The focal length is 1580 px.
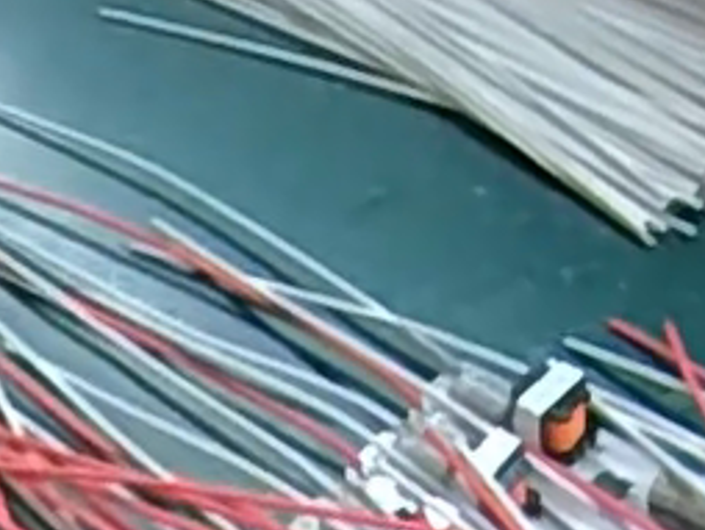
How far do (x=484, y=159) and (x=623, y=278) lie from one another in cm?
4.1

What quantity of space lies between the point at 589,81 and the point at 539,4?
2.6cm

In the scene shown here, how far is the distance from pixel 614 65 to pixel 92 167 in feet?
0.33

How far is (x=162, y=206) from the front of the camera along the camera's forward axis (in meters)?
0.28

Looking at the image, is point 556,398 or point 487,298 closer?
point 556,398

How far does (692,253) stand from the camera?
10.23 inches

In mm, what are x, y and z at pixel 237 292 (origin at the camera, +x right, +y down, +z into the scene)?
(-19, 5, 268)

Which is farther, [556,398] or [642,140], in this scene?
[642,140]

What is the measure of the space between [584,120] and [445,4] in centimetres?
4.6

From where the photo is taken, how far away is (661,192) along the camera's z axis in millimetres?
267

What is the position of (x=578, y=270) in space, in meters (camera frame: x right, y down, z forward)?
(0.038, 0.001, 0.262)

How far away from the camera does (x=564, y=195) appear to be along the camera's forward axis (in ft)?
0.90

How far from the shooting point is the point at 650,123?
279 mm

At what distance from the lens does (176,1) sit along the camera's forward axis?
337 mm

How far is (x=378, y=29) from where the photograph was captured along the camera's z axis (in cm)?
31.6

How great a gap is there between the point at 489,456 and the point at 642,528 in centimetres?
2.3

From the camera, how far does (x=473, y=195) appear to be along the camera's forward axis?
27.9 centimetres

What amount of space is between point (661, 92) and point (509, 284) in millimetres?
50

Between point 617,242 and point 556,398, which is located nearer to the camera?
point 556,398

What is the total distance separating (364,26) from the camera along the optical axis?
31.9 centimetres

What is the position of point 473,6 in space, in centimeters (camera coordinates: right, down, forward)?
(2.4, -5.1, 31.1)
